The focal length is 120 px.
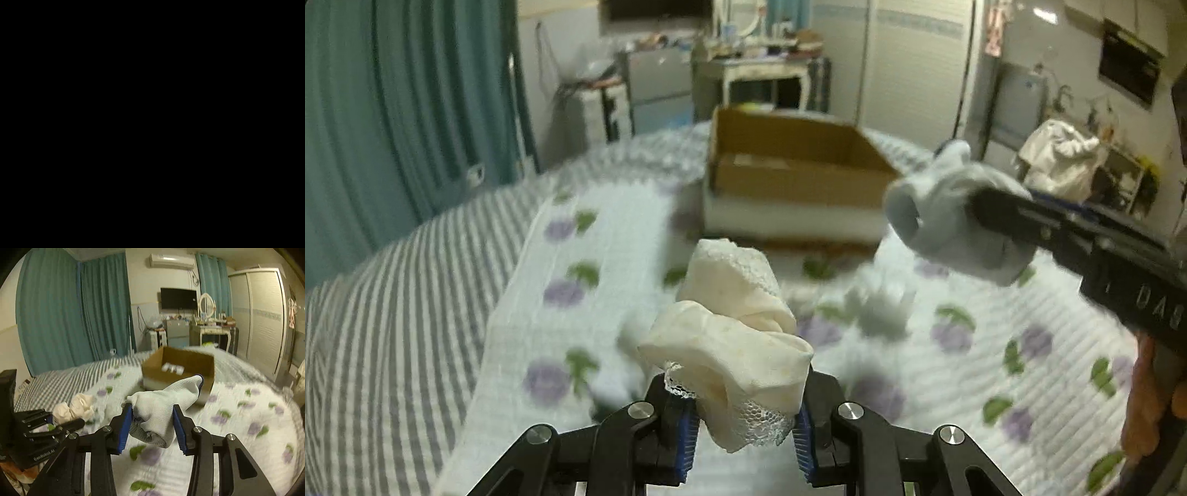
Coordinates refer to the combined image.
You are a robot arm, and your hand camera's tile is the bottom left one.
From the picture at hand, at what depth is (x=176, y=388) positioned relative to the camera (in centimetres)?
16.0

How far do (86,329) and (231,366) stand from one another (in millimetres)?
2262

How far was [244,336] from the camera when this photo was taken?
180.6cm

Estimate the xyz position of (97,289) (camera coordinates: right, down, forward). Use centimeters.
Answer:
(-100.5, -161.8, 158.1)

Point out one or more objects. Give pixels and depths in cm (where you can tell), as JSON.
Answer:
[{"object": "dark cuff", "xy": [201, 384]}, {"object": "box", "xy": [179, 370]}, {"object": "dresser", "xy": [213, 328], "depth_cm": 177.9}]

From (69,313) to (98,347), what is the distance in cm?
96.8

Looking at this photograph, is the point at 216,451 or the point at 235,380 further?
the point at 235,380

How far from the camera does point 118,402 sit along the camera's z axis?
376mm

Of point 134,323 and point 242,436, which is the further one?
point 134,323

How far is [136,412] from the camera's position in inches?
4.80

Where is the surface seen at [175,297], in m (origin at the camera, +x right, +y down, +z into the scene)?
(0.435, -1.436, 1.777)

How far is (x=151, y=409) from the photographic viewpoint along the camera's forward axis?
0.397ft

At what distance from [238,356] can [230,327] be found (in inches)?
29.24

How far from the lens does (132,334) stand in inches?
81.87

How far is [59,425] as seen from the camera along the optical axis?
119 millimetres

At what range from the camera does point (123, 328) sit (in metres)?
2.048

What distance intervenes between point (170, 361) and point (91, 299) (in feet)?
7.035

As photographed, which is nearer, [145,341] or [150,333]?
[150,333]
